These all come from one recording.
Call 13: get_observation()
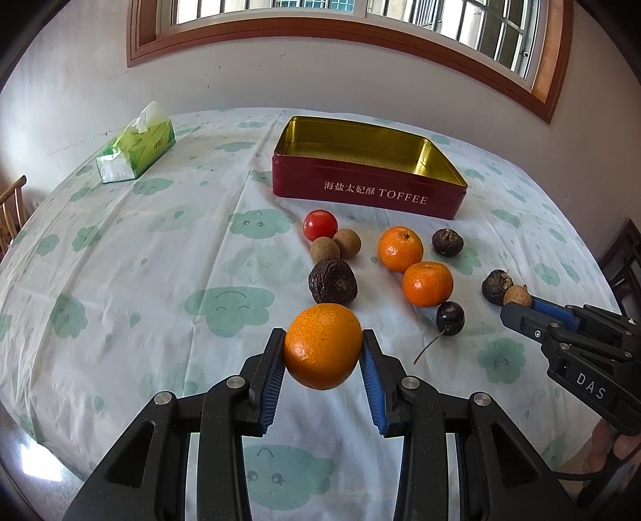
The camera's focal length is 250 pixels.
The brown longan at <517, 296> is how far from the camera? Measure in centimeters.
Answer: ~13.9cm
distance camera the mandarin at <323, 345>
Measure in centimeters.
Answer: ~9.9cm
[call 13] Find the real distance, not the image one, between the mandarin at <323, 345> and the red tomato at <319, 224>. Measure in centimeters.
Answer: ~13.3cm
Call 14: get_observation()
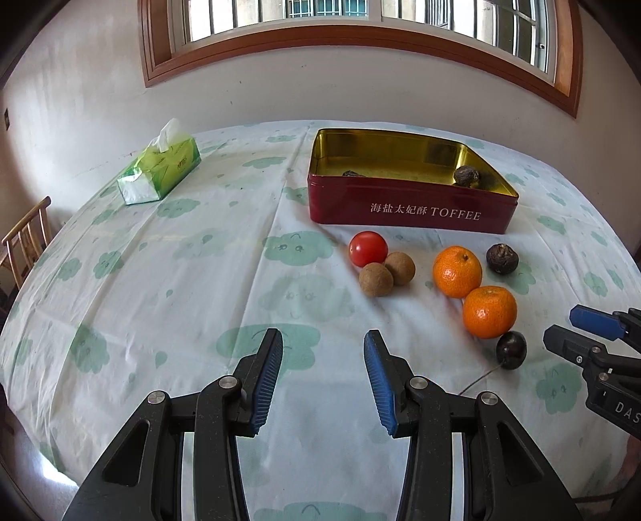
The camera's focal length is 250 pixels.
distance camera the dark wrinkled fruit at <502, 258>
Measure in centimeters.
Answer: ~18.3cm
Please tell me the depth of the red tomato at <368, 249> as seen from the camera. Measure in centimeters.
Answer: ~18.4cm
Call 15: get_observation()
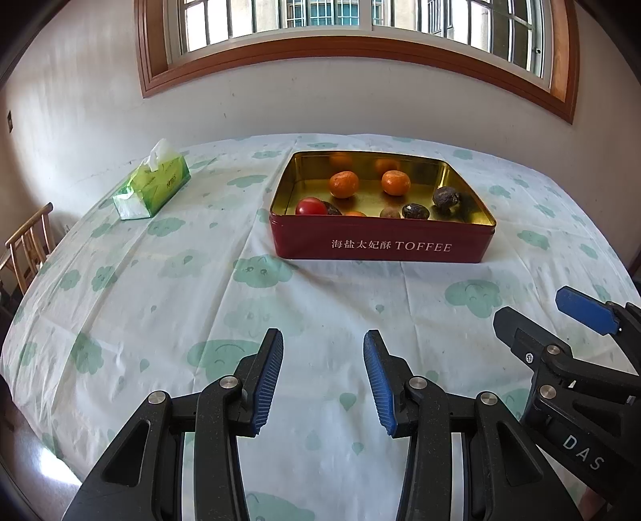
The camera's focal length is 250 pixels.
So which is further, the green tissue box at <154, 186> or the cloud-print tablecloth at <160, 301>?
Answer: the green tissue box
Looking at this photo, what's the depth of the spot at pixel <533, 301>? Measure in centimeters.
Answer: ~19.7cm
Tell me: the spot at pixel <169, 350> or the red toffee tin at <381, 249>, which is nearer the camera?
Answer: the spot at pixel <169, 350>
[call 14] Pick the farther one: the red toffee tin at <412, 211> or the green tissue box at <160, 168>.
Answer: the green tissue box
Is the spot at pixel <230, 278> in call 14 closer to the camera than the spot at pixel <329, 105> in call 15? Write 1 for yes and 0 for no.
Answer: 1
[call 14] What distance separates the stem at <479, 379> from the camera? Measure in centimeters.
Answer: ~13.0cm
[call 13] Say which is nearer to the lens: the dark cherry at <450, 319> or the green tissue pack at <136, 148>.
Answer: the dark cherry
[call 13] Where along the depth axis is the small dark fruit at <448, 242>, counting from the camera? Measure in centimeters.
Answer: ~22.9cm
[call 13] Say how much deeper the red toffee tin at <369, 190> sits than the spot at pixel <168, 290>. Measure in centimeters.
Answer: ~8.3cm
